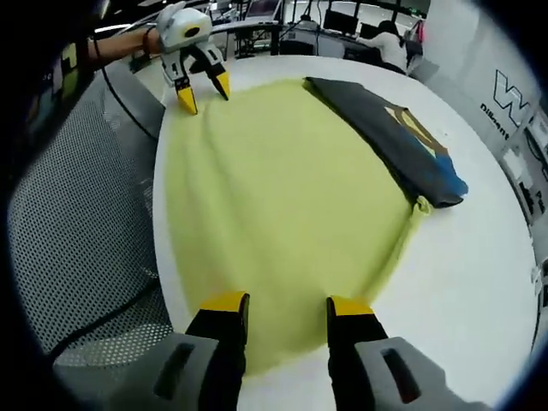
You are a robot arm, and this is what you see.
**What is the distance between the camera and pixel column 298, row 85?**
272 millimetres

**I want the one farther from the camera, pixel column 229, row 253 or pixel column 384, row 82.**
Pixel column 384, row 82

**What's the range from the camera to pixel column 437, row 193?**
154 millimetres

